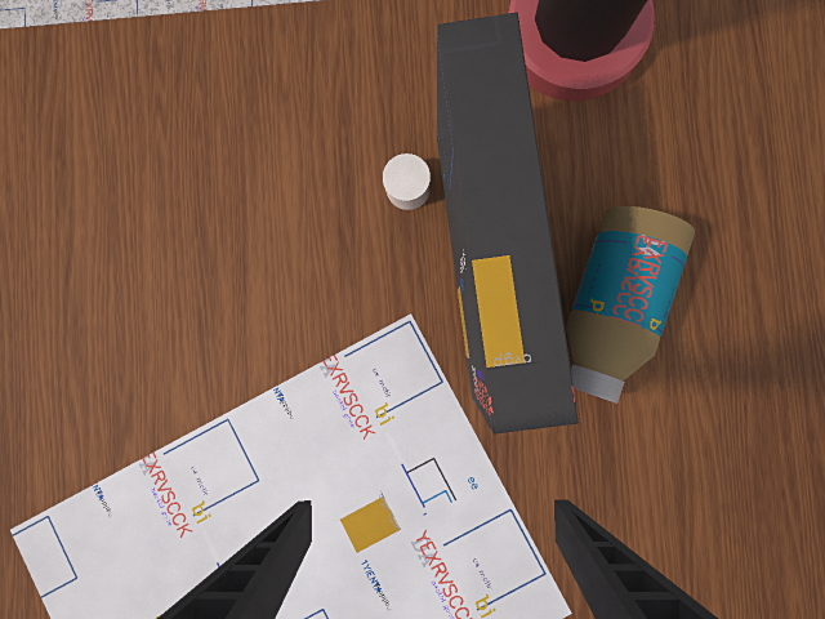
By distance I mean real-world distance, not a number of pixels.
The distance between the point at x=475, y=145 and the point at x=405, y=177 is 114 mm.
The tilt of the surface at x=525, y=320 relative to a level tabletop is 0 deg.
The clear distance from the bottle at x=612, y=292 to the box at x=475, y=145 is 21 mm.
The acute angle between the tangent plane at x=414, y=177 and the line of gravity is 90 deg.
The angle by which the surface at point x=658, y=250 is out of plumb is 85 deg.
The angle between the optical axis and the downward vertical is 4 deg.
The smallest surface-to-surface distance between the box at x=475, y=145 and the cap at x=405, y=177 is 8 mm.
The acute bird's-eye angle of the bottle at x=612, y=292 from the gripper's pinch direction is 70 deg.
